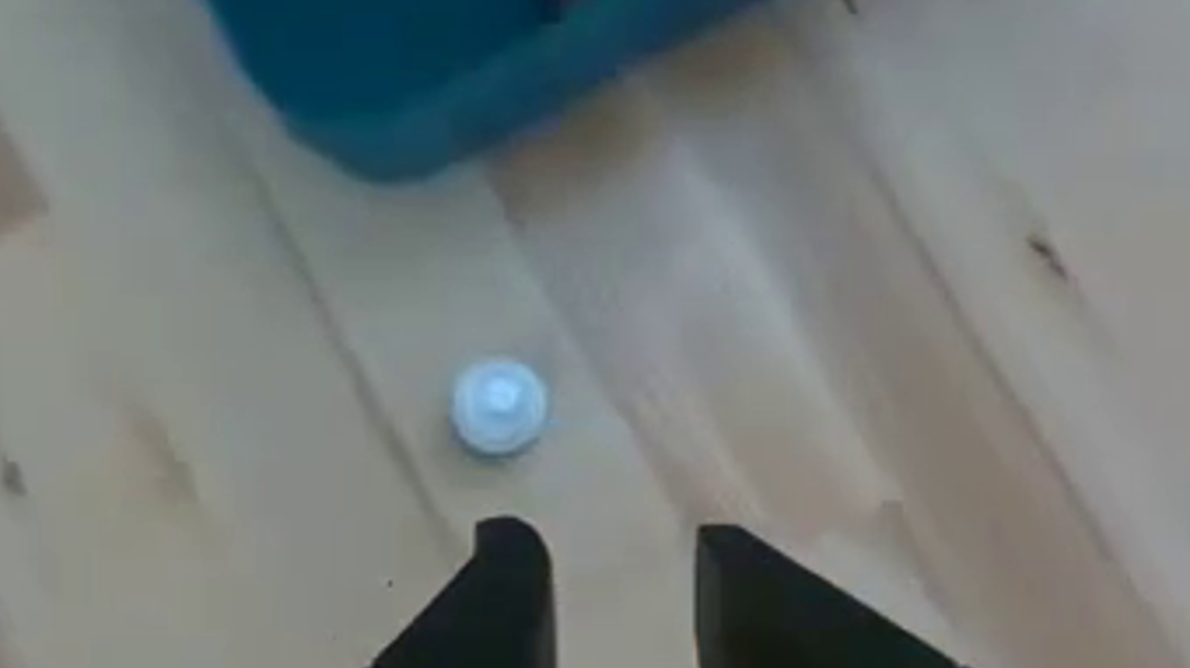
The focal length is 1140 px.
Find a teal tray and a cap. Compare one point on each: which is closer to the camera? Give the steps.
Teal tray: at (407, 50), depth ≈ 25.6 cm
Cap: at (498, 403), depth ≈ 20.3 cm
Compare the depths: 20.3 < 25.6
Closer to the camera: cap
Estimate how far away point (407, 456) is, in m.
0.25
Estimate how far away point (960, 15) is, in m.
0.26
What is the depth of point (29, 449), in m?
0.24
